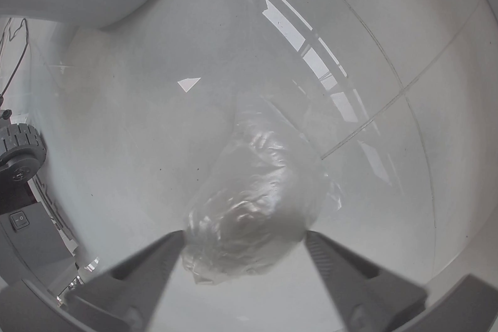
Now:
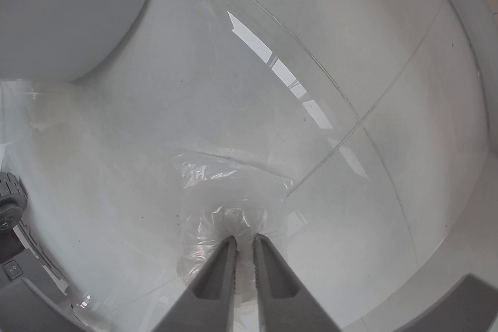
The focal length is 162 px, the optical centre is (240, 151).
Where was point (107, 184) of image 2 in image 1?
[128, 131]
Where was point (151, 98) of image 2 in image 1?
[186, 41]
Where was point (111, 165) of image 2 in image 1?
[135, 111]
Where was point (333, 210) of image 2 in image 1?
[367, 186]
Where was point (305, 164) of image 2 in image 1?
[345, 125]
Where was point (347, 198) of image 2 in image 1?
[383, 174]
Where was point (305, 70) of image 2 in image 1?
[349, 27]
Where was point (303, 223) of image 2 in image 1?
[334, 196]
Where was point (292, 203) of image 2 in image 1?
[326, 169]
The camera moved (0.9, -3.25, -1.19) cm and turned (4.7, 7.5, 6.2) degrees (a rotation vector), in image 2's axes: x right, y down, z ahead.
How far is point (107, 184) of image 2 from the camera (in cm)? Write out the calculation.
In image 1: (128, 131)
Lens distortion: too large to triangulate
Depth by eye ≈ 15.0 cm
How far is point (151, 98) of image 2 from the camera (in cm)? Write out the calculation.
In image 1: (186, 41)
Lens distortion: too large to triangulate
Depth by eye ≈ 13.5 cm
